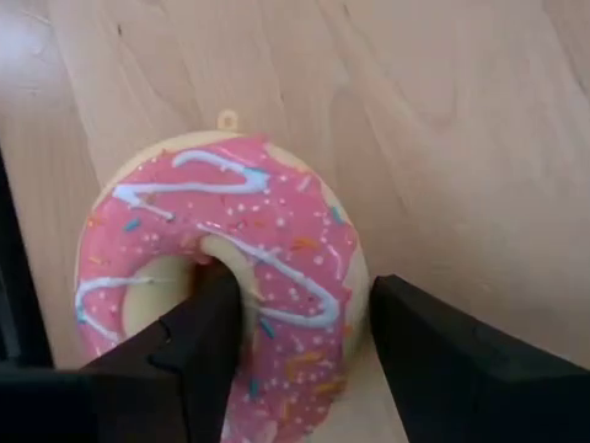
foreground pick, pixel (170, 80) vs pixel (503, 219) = pixel (503, 219)
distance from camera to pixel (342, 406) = 4.3 inches
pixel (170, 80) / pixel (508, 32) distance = 3.8 inches
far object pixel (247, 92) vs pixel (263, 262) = pixel (247, 92)
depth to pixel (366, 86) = 4.3 inches
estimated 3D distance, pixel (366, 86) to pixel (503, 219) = 1.9 inches
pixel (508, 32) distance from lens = 3.9 inches
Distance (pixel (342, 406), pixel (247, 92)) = 3.7 inches
